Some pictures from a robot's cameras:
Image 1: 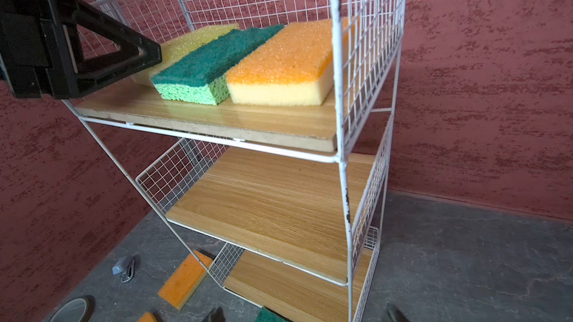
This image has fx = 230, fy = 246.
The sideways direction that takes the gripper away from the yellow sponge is right.
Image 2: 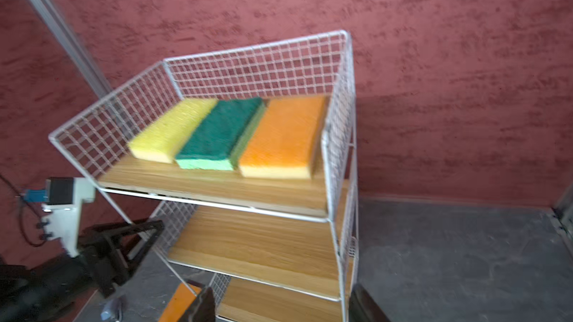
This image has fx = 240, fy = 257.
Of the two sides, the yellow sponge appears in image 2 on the left.
